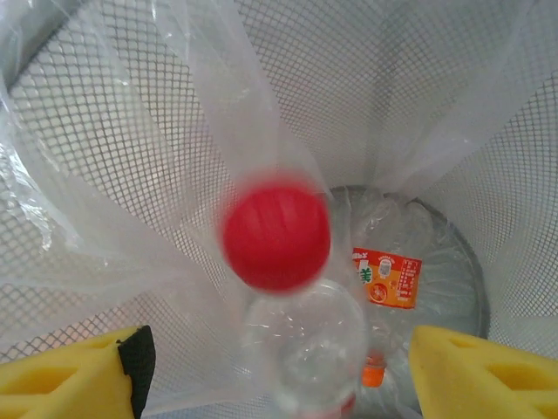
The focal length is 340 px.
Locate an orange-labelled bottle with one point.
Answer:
(385,278)

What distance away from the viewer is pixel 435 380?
8.0 centimetres

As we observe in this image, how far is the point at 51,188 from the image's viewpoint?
0.11m

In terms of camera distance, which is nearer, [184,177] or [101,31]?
[101,31]

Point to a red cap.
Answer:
(277, 236)

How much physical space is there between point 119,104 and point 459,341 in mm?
121

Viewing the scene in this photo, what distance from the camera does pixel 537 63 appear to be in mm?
130

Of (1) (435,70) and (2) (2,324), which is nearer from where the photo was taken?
(2) (2,324)

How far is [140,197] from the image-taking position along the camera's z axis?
14.0cm

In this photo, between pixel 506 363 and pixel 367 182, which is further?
pixel 367 182

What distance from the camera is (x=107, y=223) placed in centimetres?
12.8

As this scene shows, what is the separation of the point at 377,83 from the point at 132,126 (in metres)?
0.12

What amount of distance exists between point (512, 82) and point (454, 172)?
0.284 ft

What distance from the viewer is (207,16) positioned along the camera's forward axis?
0.373 ft

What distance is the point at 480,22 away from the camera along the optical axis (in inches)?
5.05

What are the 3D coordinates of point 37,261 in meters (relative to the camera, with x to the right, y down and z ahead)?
(-0.078, 0.015, 0.109)

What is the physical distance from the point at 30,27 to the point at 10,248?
0.06 m

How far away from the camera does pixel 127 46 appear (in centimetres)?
10.6

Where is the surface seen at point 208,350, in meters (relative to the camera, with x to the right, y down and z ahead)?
(-0.044, 0.086, 0.215)
